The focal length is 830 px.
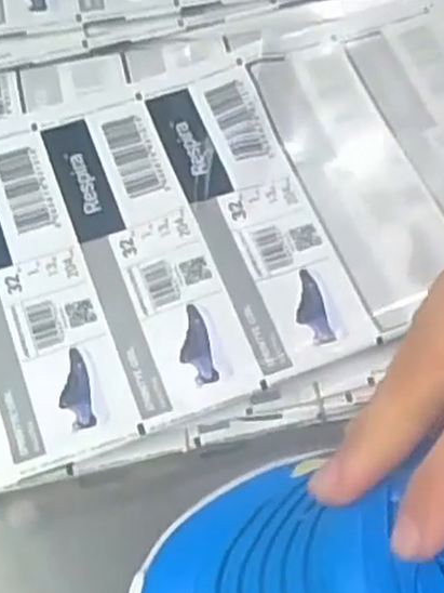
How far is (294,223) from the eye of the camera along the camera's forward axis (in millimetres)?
310

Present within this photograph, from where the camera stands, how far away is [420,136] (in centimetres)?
33.0

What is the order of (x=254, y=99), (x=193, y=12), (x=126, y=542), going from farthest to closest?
1. (x=193, y=12)
2. (x=254, y=99)
3. (x=126, y=542)

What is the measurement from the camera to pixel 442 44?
1.156 ft

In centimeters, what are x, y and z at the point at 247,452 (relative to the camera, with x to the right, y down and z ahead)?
(0.9, 5.5, 29.0)

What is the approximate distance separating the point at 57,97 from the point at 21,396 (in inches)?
4.95

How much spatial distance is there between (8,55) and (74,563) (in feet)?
0.70

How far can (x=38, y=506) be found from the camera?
0.28 meters

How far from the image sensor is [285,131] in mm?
330

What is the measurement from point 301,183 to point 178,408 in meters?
0.10

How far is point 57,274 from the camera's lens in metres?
0.30

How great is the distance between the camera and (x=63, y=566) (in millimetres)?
268

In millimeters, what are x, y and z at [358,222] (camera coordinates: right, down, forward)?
(50, -27, 311)

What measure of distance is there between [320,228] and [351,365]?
0.05 meters

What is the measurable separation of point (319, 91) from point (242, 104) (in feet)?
0.11

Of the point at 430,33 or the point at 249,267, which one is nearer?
the point at 249,267

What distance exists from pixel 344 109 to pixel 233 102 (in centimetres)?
4.4

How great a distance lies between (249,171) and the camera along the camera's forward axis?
319 millimetres

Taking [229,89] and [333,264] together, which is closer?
[333,264]

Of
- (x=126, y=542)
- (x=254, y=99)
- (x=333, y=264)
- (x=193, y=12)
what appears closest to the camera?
(x=126, y=542)

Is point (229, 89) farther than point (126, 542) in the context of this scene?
Yes

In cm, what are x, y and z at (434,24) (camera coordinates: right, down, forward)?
(9.0, -11.5, 35.8)

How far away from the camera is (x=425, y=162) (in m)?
0.32
